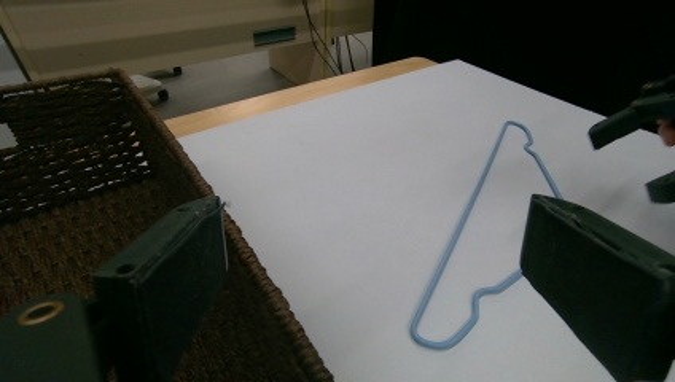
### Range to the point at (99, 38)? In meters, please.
About 1.161 m.

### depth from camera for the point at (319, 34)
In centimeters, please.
About 166.3 cm.

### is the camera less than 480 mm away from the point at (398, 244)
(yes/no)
Yes.

